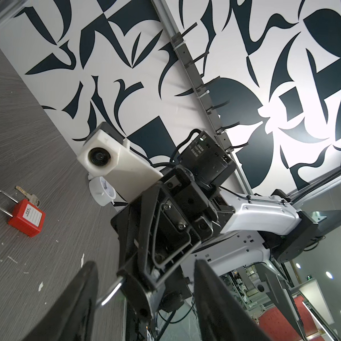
From fingertips to the red padlock located at column 27, row 219, what's the distance?
a) 0.271m
b) 0.149m
Answer:
a
